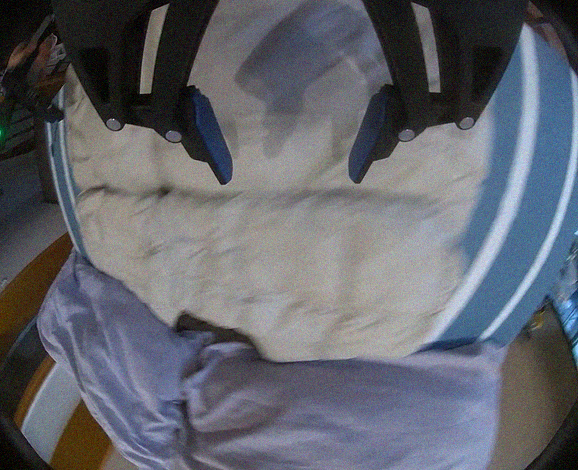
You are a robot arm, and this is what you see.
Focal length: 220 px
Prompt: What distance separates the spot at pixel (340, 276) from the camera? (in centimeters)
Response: 18 cm

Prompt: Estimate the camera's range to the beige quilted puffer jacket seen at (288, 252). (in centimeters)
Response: 18 cm

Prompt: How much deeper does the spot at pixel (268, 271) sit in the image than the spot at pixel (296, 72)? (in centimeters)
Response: 8 cm

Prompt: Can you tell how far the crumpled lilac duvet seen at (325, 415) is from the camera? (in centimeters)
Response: 23 cm

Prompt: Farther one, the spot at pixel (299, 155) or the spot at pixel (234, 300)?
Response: the spot at pixel (234, 300)

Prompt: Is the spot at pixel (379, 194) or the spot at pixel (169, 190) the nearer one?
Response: the spot at pixel (379, 194)

